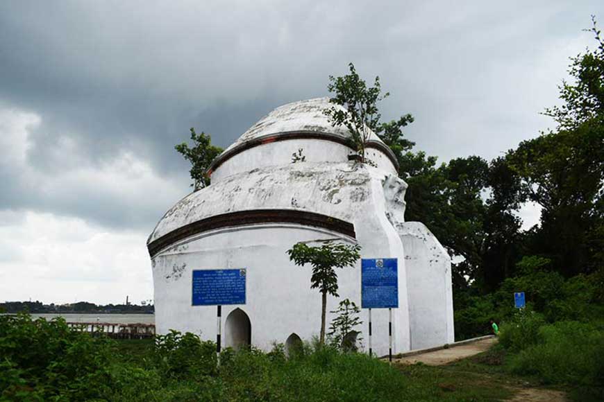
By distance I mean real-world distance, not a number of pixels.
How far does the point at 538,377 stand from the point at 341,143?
7.91 m

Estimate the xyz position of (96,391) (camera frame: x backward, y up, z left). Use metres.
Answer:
(-4.55, -1.63, 1.76)

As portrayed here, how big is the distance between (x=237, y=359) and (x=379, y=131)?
17282 millimetres

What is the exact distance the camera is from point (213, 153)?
23.0 m

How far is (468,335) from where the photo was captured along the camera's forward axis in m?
19.8

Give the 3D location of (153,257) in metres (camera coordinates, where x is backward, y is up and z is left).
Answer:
(-12.90, -1.37, 3.59)

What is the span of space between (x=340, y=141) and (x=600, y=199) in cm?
784

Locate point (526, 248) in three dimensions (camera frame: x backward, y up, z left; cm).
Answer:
(-2314, -207, -976)

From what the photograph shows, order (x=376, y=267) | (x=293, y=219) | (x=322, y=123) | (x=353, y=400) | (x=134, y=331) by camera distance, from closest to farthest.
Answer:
(x=353, y=400) < (x=376, y=267) < (x=293, y=219) < (x=322, y=123) < (x=134, y=331)

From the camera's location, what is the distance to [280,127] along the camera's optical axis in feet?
47.8

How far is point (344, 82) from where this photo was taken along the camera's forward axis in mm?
14906

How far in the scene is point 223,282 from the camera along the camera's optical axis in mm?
7270

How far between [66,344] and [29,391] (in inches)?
41.4

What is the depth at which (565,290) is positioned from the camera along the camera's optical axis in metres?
17.3

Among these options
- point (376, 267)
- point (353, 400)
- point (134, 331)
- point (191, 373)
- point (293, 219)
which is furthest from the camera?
point (134, 331)

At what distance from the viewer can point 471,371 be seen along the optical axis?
26.8ft

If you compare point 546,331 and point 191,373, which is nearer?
point 191,373

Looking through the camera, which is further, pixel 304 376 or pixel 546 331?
pixel 546 331

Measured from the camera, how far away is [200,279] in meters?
7.33

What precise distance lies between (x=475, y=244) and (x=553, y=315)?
28.6 feet

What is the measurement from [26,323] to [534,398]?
569cm

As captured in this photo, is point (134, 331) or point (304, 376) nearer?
point (304, 376)

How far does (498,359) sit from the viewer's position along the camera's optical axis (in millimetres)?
9211
